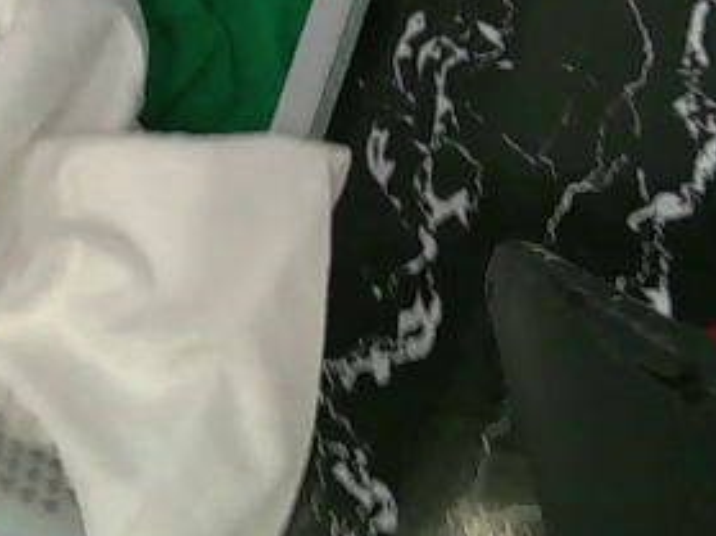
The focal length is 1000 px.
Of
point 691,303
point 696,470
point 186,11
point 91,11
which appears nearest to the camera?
point 696,470

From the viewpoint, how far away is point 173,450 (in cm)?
31.8

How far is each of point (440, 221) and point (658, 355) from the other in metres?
0.317

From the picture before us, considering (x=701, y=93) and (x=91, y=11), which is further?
(x=701, y=93)

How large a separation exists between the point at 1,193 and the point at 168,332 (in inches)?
3.23

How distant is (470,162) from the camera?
1.387 ft

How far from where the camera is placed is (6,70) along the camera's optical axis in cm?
34.0

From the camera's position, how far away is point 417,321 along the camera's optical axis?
0.421 metres

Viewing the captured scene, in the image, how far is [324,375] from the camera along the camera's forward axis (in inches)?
16.94

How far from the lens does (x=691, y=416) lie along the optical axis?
3.87 inches

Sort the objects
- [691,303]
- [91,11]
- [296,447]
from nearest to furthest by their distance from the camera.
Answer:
[296,447] → [91,11] → [691,303]

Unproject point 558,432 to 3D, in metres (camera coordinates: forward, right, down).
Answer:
(0.132, 0.024, 0.020)

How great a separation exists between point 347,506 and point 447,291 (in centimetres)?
9.5

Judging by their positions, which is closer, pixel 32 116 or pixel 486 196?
pixel 32 116

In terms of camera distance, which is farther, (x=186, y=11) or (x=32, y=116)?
(x=186, y=11)

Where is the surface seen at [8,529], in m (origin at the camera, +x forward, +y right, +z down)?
(0.350, -0.123, 0.092)

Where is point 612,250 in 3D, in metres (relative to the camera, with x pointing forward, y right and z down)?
(0.399, 0.095, -0.008)

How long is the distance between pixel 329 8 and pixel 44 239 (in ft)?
0.424

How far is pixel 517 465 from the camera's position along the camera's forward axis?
40.0 centimetres

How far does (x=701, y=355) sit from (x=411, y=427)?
31.2 centimetres

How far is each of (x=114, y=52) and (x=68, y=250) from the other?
0.082 m

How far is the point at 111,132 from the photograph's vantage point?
0.369 metres

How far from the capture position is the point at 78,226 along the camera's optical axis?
1.135 feet
